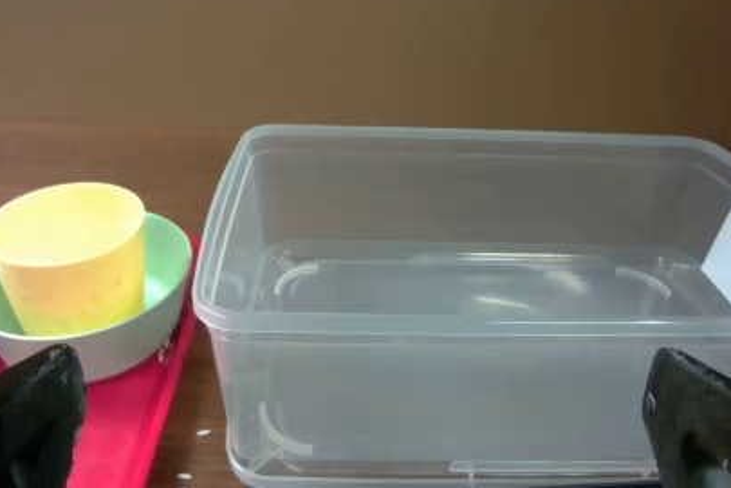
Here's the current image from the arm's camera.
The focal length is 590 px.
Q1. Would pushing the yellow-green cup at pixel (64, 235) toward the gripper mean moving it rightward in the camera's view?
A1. yes

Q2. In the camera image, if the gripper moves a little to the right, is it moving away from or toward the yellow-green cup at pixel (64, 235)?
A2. away from

